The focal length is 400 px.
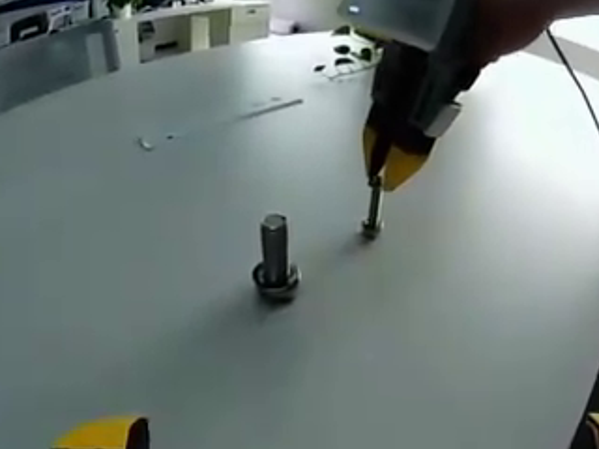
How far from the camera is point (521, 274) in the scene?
0.317 meters

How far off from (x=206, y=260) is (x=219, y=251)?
0.016 metres

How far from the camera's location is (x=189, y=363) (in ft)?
0.810

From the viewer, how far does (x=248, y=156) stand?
494 millimetres

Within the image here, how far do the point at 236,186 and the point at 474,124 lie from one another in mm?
441

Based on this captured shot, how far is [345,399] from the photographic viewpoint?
0.738 feet

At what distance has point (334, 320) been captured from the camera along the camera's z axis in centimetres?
27.9

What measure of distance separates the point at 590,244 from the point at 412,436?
1.042 ft

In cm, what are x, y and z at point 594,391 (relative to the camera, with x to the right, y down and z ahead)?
(21.5, 12.3, 21.4)

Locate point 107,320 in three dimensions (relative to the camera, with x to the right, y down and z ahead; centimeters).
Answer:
(-15.0, 7.0, 27.4)

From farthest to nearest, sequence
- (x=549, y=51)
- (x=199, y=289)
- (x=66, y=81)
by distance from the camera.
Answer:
(x=549, y=51)
(x=66, y=81)
(x=199, y=289)

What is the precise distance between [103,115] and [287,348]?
2.020 feet

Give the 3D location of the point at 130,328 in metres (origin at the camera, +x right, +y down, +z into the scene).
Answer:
(-0.128, 0.074, 0.269)

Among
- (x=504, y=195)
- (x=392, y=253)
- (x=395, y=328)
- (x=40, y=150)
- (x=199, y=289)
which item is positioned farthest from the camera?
(x=40, y=150)

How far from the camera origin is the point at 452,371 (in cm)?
23.8

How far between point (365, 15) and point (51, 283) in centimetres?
33.0

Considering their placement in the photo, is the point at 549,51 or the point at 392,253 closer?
the point at 392,253

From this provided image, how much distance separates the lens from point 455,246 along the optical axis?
35.0cm

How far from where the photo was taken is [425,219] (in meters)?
0.383

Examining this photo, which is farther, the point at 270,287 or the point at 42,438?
the point at 270,287

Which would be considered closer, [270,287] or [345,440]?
[345,440]

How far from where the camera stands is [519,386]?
0.223 meters

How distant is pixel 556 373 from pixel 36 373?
0.382 meters
